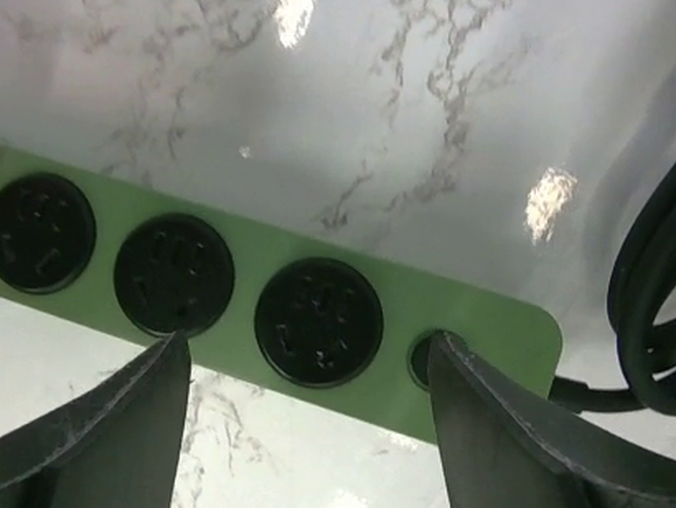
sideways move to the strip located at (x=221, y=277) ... 2.5 centimetres left
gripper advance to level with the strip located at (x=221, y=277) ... 3.5 centimetres
